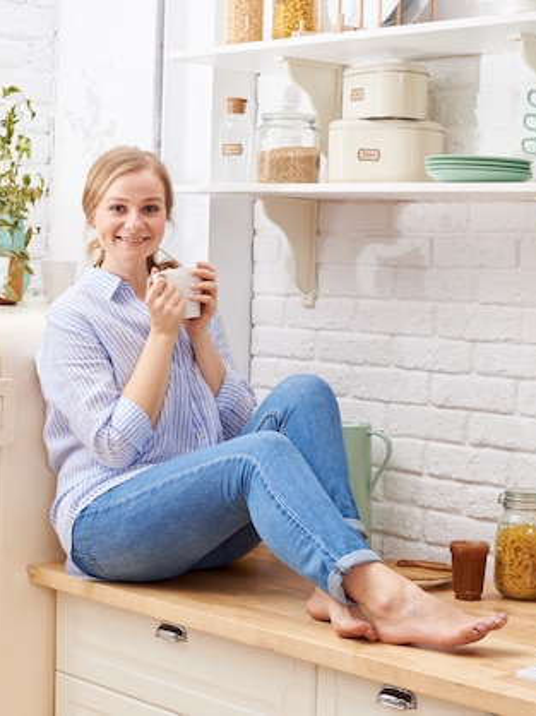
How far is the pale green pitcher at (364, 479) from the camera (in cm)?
334.8
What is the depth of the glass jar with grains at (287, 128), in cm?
335.7
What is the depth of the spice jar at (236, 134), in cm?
345.5
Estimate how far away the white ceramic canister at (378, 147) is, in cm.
316.8
